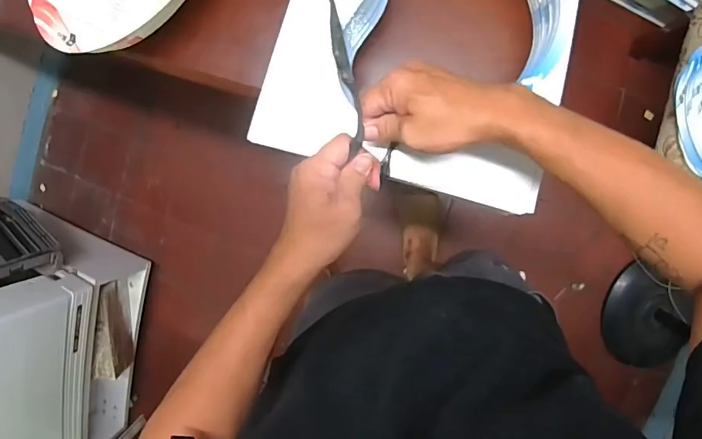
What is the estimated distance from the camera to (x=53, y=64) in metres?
1.319

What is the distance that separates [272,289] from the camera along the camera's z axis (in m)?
0.380

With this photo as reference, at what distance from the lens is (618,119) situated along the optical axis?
1210 millimetres

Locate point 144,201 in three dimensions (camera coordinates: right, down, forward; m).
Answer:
(-0.649, -0.052, 1.376)

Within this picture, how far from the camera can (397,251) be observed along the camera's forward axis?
4.186 feet

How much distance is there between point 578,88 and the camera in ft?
4.492

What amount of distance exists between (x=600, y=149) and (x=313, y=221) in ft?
0.745

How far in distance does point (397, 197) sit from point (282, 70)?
873 millimetres

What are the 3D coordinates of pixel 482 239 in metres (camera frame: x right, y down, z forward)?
(0.392, 0.060, 1.376)

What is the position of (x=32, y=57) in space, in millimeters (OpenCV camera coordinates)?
(-1068, -517, 1235)

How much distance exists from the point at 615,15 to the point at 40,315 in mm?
1690

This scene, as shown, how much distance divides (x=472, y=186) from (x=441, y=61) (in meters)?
0.204

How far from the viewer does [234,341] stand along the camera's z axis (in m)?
0.371

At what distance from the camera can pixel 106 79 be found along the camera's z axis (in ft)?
4.491

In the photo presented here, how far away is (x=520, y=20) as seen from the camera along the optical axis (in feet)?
1.757

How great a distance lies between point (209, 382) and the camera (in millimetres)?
360
